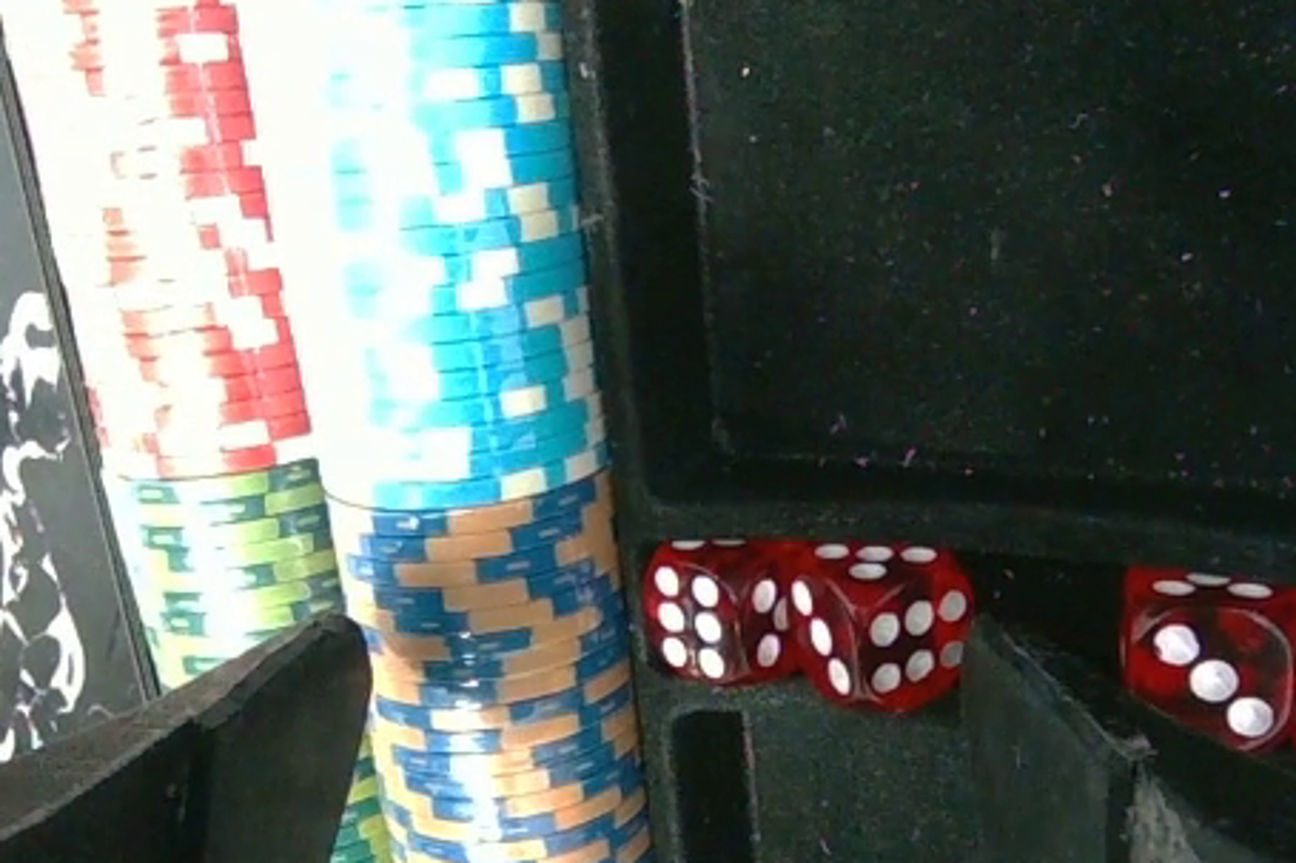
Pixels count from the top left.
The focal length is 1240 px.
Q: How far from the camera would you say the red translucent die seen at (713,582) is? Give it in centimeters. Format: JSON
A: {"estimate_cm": 15.5}
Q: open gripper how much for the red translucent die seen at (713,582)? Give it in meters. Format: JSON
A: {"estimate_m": 0.019}
